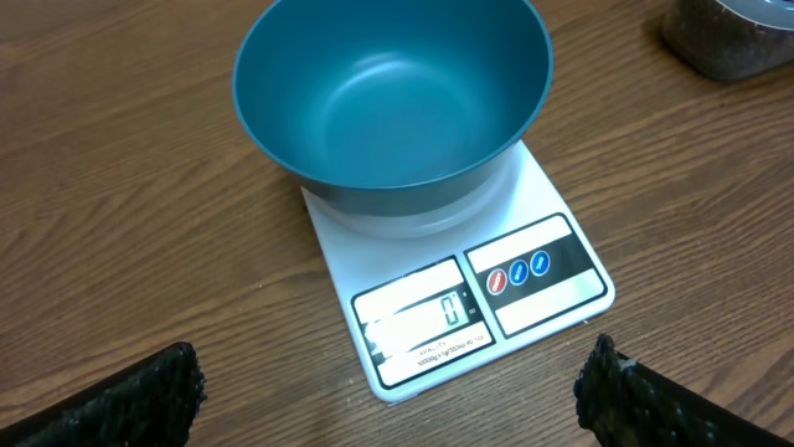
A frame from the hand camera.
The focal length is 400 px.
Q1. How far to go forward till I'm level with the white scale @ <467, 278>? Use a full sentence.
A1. Ignoring sideways offset, the white scale @ <467, 278> is ahead of the fingertips along the tool axis by 5.0 inches.

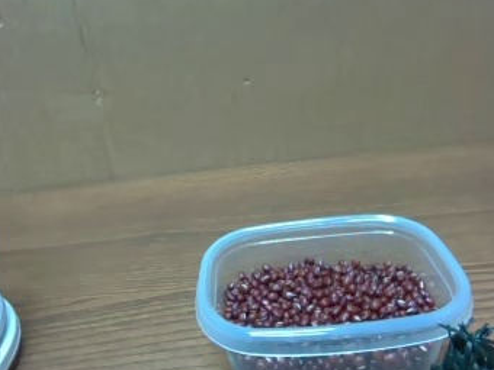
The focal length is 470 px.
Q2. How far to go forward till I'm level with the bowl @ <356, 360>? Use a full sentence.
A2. Ignoring sideways offset, the bowl @ <356, 360> is ahead of the fingertips along the tool axis by 4.7 inches.

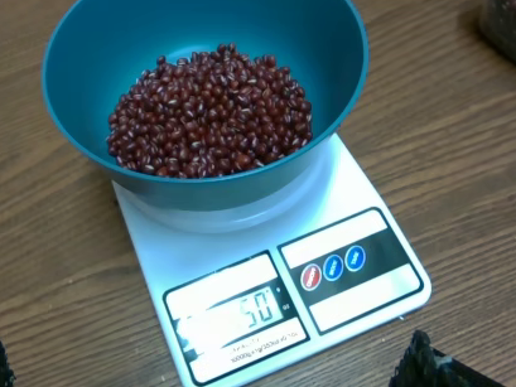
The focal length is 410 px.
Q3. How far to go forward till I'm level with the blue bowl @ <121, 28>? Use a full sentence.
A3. Ignoring sideways offset, the blue bowl @ <121, 28> is ahead of the fingertips along the tool axis by 8.5 inches.

